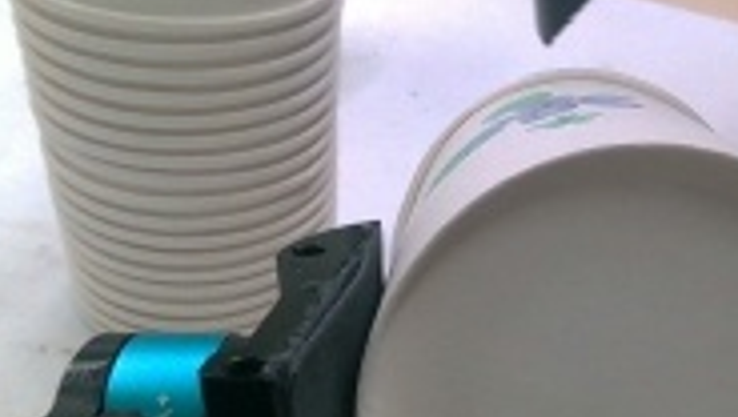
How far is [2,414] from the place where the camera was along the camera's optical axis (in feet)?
0.74

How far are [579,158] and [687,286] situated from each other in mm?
15

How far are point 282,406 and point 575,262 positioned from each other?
2.7 cm

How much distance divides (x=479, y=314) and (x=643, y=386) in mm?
16

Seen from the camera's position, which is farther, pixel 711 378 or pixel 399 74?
pixel 399 74

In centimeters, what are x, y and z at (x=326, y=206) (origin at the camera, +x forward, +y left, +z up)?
(24.3, 1.0, 0.0)

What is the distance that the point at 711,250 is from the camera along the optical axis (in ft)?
0.23

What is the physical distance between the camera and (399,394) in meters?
0.08

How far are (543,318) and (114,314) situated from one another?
184mm

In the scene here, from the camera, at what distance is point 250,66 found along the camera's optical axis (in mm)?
200

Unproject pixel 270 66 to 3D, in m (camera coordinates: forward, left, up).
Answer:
(0.203, 0.020, 0.031)

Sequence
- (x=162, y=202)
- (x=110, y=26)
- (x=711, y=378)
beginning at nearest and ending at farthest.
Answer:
(x=711, y=378)
(x=110, y=26)
(x=162, y=202)

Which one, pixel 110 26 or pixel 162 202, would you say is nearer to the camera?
pixel 110 26

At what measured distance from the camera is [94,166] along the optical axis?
21.5 cm

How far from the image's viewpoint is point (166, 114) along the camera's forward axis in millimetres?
202

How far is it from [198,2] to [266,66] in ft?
0.07

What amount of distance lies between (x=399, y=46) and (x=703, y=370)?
13.63 inches

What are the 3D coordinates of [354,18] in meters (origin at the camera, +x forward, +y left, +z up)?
(0.430, 0.004, 0.090)

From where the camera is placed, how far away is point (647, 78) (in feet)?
1.32

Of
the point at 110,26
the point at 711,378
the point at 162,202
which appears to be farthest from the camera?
the point at 162,202

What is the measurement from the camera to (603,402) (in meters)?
0.08

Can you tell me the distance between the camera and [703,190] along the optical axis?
2.74 inches
